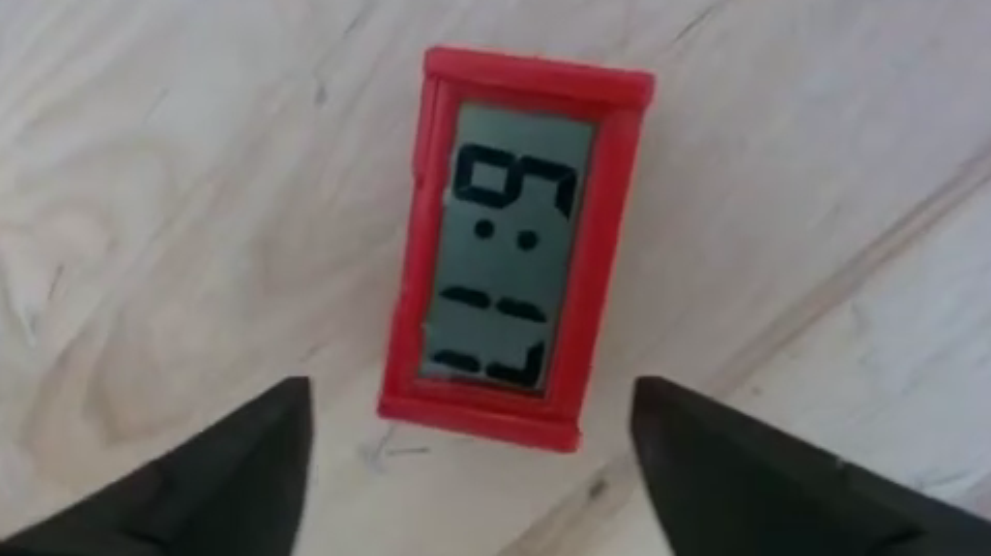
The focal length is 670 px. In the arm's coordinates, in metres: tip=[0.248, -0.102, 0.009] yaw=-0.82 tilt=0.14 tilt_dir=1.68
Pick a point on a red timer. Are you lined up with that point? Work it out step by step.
Red timer: at (516, 242)
Where the gripper would land: (468, 398)
Gap right in the picture ≈ 0.007 m
Gap up in the picture ≈ 0.026 m
Picture right, in the arm's axes = (cos(yaw), sin(yaw)) = (cos(-0.82), sin(-0.82)) = (0.682, -0.731)
Picture up, in the arm's axes = (-sin(yaw), cos(yaw)) = (0.731, 0.682)
Move = gap right × picture right + gap up × picture up = 0.007 × (0.682, -0.731) + 0.026 × (0.731, 0.682) = (0.024, 0.013) m
New position = tip + move = (0.248, -0.102) + (0.024, 0.013) = (0.272, -0.089) m
Length of the move = √(0.024² + 0.013²) = 0.027 m
Lined up (within 0.02 m)? 0.027 ≥ 0.02, so no
